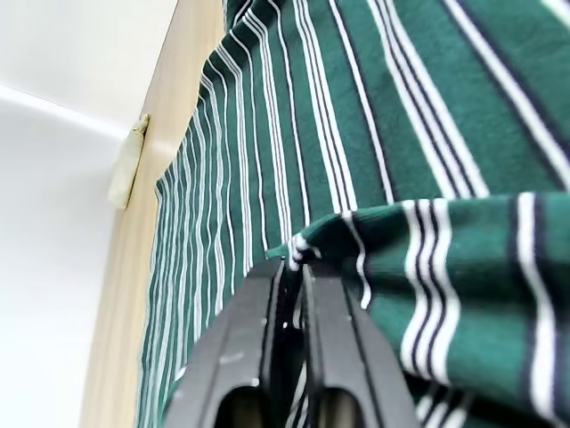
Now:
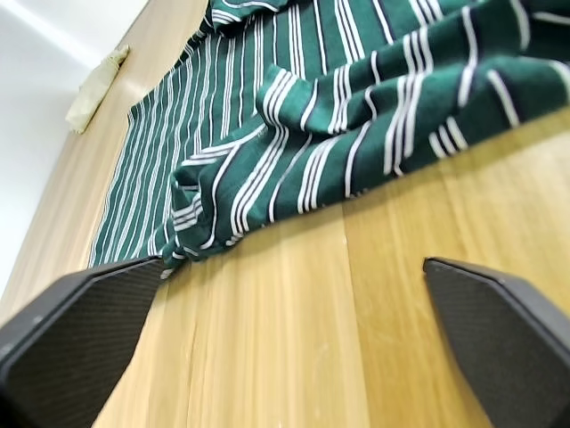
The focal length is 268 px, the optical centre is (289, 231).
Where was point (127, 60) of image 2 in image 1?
[149, 127]
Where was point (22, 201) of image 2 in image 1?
[86, 287]
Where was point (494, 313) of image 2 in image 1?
on the gripper
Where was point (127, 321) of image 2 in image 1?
on the gripper
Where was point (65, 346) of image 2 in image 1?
on the gripper
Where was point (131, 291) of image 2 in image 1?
on the gripper
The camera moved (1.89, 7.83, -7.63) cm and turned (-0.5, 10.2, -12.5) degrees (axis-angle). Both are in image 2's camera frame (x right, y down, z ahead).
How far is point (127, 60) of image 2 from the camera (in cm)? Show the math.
Match in image 1: (149, 127)
Lens distortion: small
Without the rotation = (149, 127) rotated by (0.5, -10.2, 12.5) degrees = (112, 76)
Parallax in y = 76 − 60 = 16 px
Pixels from centre = 76 − 231 = -155 px
Depth = (focal length × move down − pixels from centre × move ahead) / parallax = (268 × 7.83 − (-155) × (-7.63)) / 16 = (2098.44 − 1182.65) / 16 = 915.79 / 16 = 57.2 cm
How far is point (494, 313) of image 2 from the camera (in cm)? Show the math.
Match in image 1: it moves with the camera, so can't triangulate
Depth ≈ 6.2 cm
